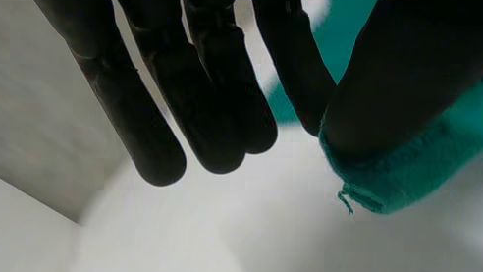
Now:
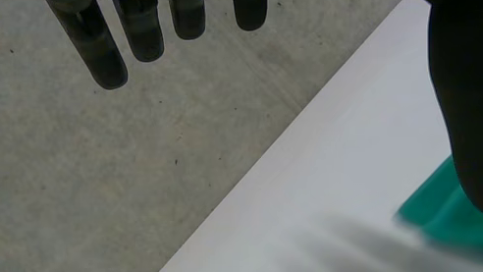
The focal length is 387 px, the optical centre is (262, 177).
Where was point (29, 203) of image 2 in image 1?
[21, 59]
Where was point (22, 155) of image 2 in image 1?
[8, 6]
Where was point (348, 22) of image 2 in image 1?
out of view
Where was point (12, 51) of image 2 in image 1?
out of view
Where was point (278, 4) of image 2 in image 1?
out of view
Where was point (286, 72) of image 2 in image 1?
out of view
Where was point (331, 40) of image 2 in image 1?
out of view
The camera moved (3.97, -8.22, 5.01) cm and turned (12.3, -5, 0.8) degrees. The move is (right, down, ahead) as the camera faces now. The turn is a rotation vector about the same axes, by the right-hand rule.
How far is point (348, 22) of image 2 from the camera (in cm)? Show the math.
In image 1: out of view, so can't triangulate
Depth ~ 68.1 cm
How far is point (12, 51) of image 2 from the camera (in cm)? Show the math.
In image 1: out of view, so can't triangulate
Depth ~ 53.8 cm
